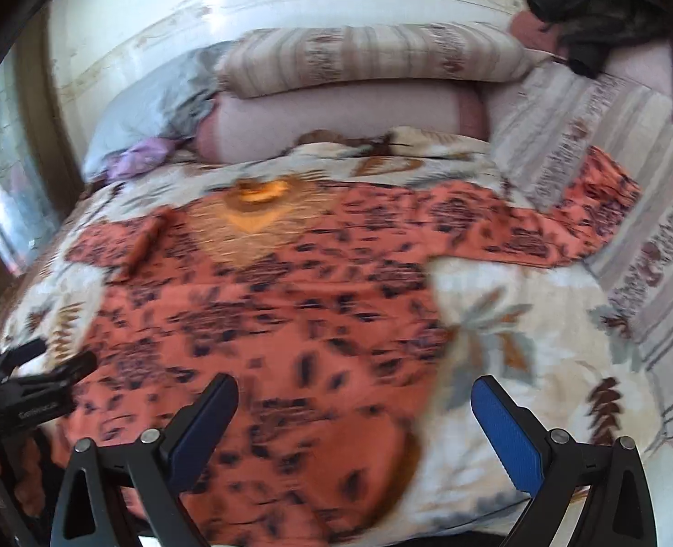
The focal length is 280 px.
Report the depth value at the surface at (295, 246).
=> 35 cm
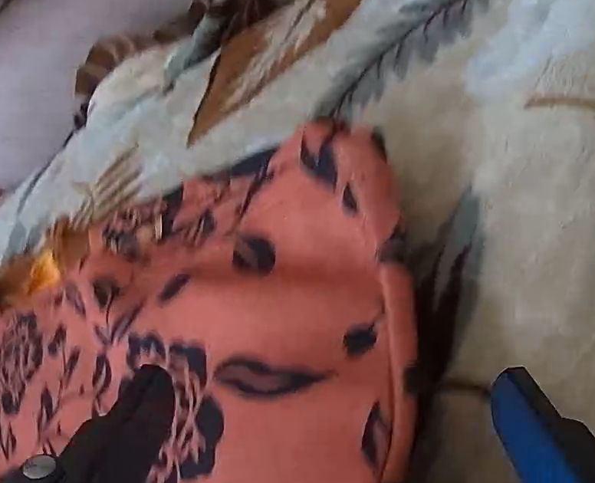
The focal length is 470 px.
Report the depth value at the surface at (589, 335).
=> 13 cm
